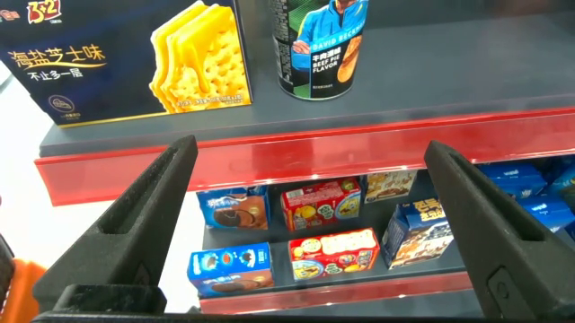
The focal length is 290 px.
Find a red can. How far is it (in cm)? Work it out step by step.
Pixel: (322, 203)
Edge pixels: (284, 212), (360, 195)
Apparent span = sqrt((360 - 284)^2 + (212 - 195)^2) = 78 px
True span: about 16.1 cm
Depth = focal length * true span / apparent span = 290 * 16.1 / 78 = 59.9 cm
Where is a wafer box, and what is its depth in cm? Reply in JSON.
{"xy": [112, 59], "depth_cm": 22.4}
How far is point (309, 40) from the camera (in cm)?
22.7
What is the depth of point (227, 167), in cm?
25.8
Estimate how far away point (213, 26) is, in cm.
21.7
